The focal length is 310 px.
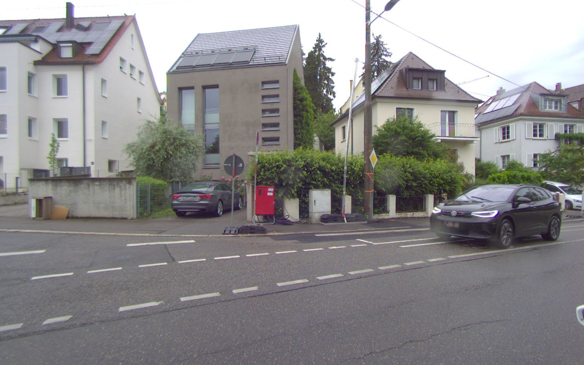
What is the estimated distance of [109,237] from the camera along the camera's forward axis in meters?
7.64

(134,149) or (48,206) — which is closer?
(48,206)

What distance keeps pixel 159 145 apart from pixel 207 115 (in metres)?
5.35

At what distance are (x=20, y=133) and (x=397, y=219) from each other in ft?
80.7

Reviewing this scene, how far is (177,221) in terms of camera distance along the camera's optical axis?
10.4m

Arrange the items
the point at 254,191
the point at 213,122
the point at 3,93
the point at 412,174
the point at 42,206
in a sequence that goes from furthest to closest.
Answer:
the point at 3,93, the point at 213,122, the point at 412,174, the point at 42,206, the point at 254,191

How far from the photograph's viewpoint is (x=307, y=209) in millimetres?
11674

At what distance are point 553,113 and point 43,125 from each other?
150ft

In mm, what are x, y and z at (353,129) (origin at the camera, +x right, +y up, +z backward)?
(5612, 4620, -27978)

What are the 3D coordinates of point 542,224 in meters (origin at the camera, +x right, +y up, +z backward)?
(7.23, -1.16, -8.79)

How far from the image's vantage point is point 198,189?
11.8m

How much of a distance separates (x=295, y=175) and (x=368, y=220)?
3.24m

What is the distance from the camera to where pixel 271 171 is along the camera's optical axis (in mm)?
11495

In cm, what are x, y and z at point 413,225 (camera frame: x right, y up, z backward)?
(433, -148, -1090)

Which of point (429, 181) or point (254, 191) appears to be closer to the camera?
point (254, 191)

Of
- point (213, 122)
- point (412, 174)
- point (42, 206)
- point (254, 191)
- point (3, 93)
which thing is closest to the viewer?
point (254, 191)

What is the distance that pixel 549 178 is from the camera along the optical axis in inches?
951

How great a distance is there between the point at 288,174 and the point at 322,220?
203 centimetres

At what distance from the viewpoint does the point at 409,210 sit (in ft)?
45.9

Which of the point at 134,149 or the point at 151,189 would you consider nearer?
the point at 151,189

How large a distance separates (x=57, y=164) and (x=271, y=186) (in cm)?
2021

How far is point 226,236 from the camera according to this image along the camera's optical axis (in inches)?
330

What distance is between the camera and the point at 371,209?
13.2m
